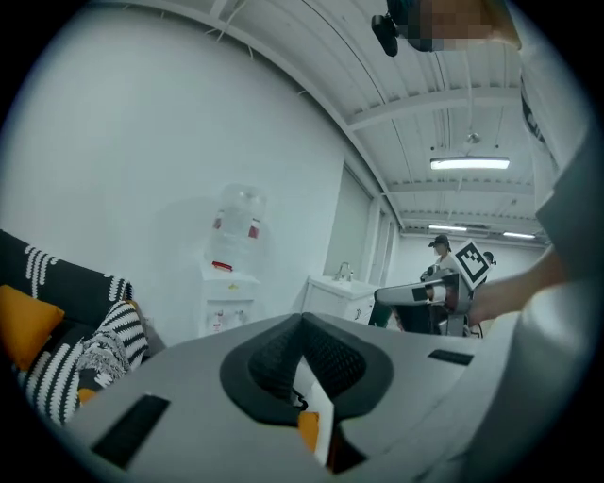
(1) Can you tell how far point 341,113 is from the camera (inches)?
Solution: 54.8 in
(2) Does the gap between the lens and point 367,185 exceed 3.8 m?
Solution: nope
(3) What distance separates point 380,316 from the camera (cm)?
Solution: 193.2 cm
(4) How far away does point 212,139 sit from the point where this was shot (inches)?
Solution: 29.7 in
